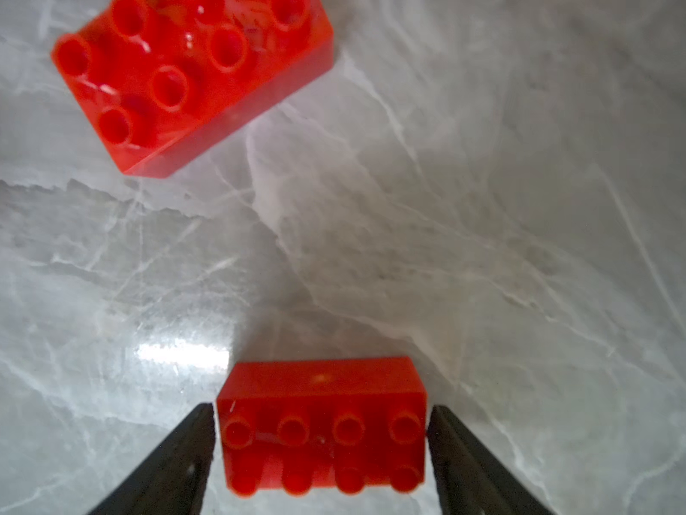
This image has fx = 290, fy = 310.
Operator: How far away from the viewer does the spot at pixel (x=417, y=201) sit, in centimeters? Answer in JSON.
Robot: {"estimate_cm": 9.7}
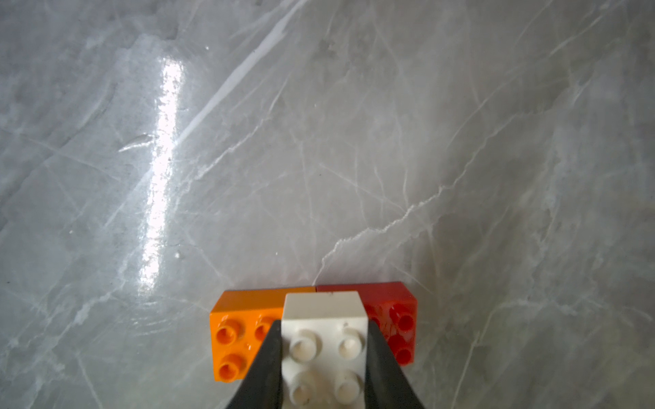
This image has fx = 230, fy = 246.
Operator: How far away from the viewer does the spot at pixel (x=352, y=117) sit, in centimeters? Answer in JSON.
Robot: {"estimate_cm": 11.5}
